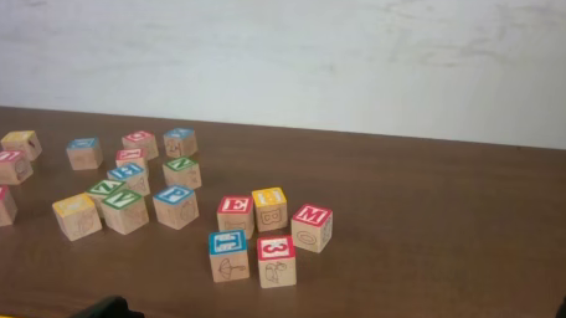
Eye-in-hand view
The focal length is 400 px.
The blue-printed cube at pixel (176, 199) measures 4.0 centimeters across.
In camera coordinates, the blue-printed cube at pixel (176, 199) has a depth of 40.2 centimeters.
